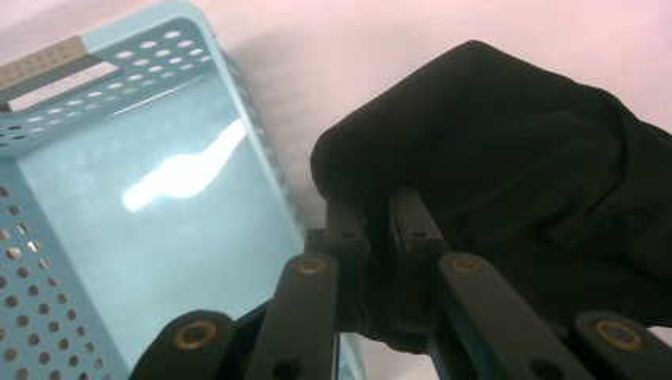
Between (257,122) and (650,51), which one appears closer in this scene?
(257,122)

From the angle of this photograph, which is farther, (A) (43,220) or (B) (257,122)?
(A) (43,220)

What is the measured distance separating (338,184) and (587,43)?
0.277 m

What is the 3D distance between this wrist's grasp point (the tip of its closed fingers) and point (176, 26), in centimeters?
15.2

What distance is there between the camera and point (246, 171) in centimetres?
27.1

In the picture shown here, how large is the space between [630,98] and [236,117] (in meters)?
0.312

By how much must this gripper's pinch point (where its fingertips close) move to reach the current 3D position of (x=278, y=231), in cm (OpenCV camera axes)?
(-5.7, 2.6, 16.6)

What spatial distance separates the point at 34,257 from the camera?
252 mm

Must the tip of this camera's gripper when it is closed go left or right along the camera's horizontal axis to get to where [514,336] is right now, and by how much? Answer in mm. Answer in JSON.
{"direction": "right", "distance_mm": 18}

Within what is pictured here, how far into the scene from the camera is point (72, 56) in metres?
0.178

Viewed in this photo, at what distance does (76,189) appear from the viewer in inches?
10.58

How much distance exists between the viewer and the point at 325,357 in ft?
0.163

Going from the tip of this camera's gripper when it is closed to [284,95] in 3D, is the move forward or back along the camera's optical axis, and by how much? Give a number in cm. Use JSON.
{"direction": "forward", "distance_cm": 15.2}

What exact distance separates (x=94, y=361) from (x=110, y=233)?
10.0 cm

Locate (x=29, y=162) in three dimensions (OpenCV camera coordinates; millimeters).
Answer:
(-238, -22, 265)

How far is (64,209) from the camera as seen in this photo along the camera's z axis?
0.271m

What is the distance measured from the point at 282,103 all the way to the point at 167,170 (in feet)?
0.344

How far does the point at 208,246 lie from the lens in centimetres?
27.9

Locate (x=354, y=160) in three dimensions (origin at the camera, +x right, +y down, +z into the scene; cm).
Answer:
(0.6, -0.9, 10.6)

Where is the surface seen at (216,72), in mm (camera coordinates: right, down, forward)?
(-90, -89, 257)

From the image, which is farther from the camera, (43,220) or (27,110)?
(43,220)

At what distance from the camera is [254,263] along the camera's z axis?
283 millimetres

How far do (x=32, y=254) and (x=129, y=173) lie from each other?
87 millimetres

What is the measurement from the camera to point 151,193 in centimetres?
27.1

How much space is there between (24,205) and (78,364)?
12.7 centimetres
